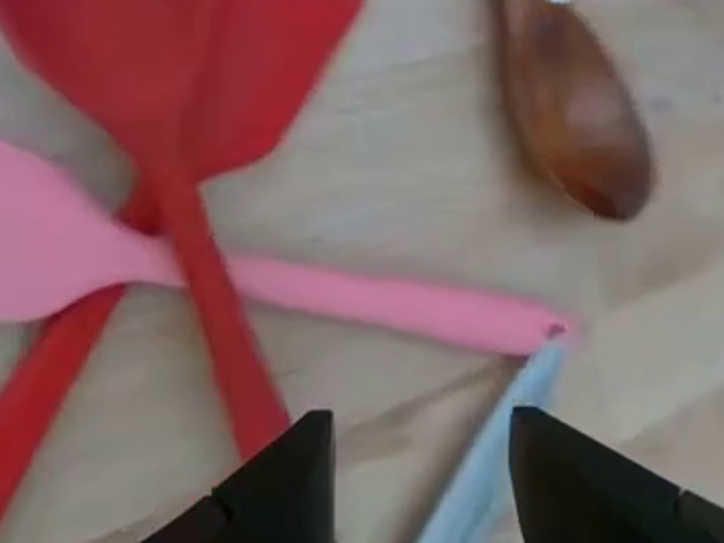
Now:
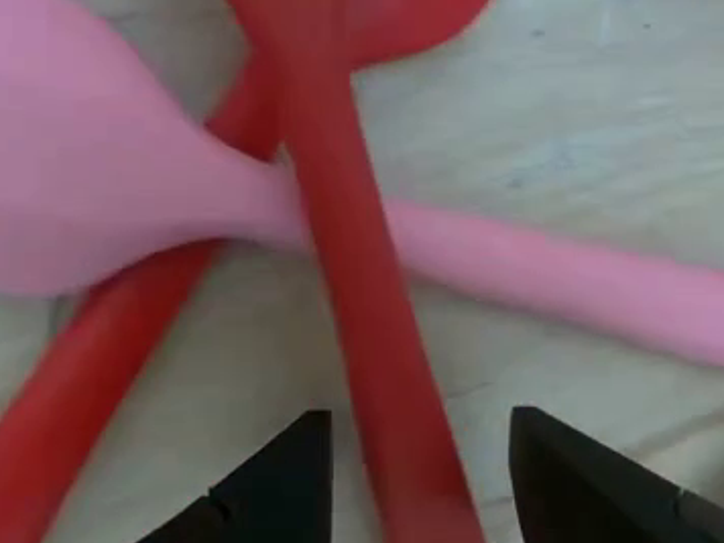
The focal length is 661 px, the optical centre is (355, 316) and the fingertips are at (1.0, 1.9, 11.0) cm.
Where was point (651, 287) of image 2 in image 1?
[402, 298]
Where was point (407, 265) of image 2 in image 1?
[245, 292]
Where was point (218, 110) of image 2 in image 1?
[122, 208]
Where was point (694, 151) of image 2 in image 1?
[428, 212]
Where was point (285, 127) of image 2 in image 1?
[165, 215]
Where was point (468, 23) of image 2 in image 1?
[274, 147]
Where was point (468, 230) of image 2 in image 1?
[282, 270]
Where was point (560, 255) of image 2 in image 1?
[341, 281]
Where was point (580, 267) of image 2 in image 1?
[355, 288]
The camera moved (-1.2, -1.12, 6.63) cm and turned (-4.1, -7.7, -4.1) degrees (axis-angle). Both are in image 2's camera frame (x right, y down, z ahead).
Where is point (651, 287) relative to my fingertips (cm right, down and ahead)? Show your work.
In image 1: (402, 298)
Lens distortion: small
With the camera's turn undone = (402, 298) rotated by (4.1, 7.7, 4.1) degrees = (496, 256)
Parallax in x = 496 - 651 = -155 px
Pixels from centre = 496 - 355 = 141 px
Depth = (focal length · move right - pixels from centre · move ahead) / parallax = (661 · (-1.2) - 141 · 6.63) / (-155) = (-793.2 - 934.83) / (-155) = -1728.03 / (-155) = 11.1 cm
Right of the camera = (x - centre x) · depth / focal length = (651 - 355) · 11.1 / 661 = 5.0 cm
Down from the camera = (y - centre y) · depth / focal length = (287 - 316) · 11.1 / 661 = -0.5 cm
From the fingertips = (right, down, depth) - fingertips = (5.0, -0.5, 11.1) - (1.0, 1.9, 11.0) = (4.0, -2.4, 0.1) cm
Would the fingertips close on that exact spot? no
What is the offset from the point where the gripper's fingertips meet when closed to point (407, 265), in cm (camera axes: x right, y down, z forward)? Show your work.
In image 1: (245, 292)
Lens distortion: small
With the camera's turn undone = (245, 292) rotated by (4.1, 7.7, 4.1) degrees = (338, 240)
Parallax in x = 338 - 407 = -69 px
Pixels from centre = 338 - 355 = -17 px
Depth = (focal length · move right - pixels from centre · move ahead) / parallax = (661 · (-1.2) - (-17) · 6.63) / (-69) = (-793.2 - (-112.71)) / (-69) = -680.49 / (-69) = 9.9 cm
Right of the camera = (x - centre x) · depth / focal length = (407 - 355) · 9.9 / 661 = 0.8 cm
Down from the camera = (y - centre y) · depth / focal length = (265 - 316) · 9.9 / 661 = -0.8 cm
From the fingertips = (right, down, depth) - fingertips = (0.8, -0.8, 9.9) - (1.0, 1.9, 11.0) = (-0.2, -2.7, -1.1) cm
Would the fingertips close on that exact spot? no
